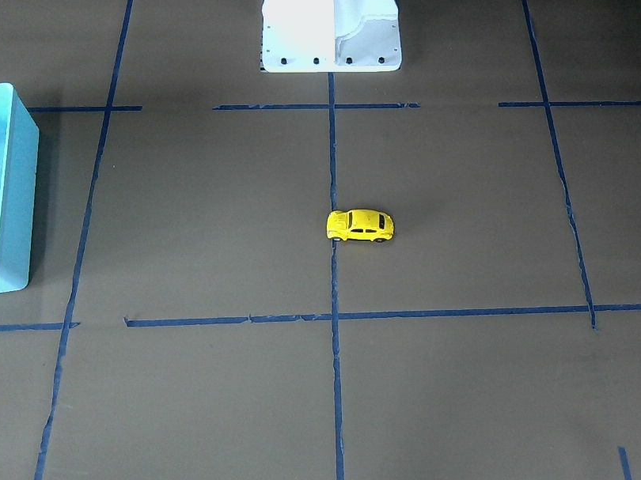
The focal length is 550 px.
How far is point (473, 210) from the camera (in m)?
0.92
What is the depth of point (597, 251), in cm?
89.6
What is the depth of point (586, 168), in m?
0.96
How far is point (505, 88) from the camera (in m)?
1.02
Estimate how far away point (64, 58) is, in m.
1.01
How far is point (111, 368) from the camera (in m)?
0.79
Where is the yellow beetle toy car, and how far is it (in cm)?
(376, 225), 86.7 cm
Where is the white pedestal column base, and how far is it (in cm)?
(317, 17), 100.4 cm
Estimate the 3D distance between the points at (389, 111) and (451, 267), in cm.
32.1
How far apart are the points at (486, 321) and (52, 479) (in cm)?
64.1
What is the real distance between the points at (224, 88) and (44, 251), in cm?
41.3
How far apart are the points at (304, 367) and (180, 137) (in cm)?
46.6
